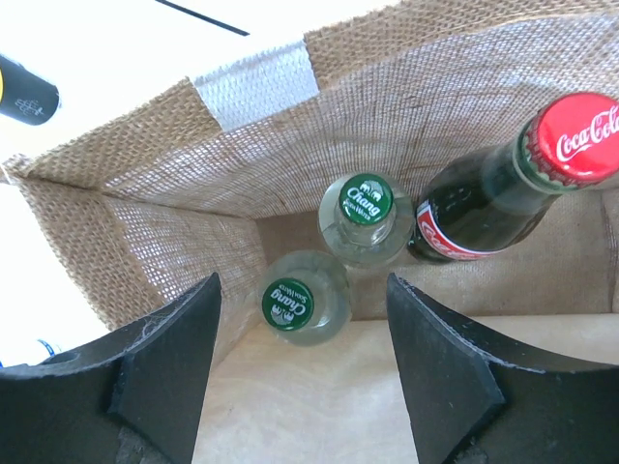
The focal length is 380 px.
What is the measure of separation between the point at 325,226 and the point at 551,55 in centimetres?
13.9

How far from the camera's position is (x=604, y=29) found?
5.37 inches

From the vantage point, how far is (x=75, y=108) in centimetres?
41.5

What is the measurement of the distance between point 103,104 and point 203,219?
27.2cm

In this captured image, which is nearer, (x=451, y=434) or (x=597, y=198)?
(x=451, y=434)

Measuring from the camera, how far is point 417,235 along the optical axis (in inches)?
9.94

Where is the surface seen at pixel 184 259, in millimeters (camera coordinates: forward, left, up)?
(185, 61, -13)

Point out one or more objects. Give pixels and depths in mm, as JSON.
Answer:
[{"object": "Coca-Cola bottle", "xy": [579, 138], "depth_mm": 105}]

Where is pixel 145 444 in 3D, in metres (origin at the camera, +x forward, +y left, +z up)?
(0.080, 0.035, -0.045)

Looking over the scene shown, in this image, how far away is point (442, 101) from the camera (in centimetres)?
18.8

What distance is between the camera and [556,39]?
0.143 meters

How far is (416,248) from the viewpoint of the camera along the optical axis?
29.8 cm

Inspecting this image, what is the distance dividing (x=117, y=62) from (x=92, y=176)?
35.2 centimetres

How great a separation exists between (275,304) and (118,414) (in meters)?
0.123

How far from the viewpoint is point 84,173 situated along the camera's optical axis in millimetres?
132

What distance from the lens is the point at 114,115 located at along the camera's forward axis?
12.2 cm

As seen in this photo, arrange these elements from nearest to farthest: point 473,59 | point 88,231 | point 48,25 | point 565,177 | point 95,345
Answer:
point 95,345
point 565,177
point 88,231
point 473,59
point 48,25
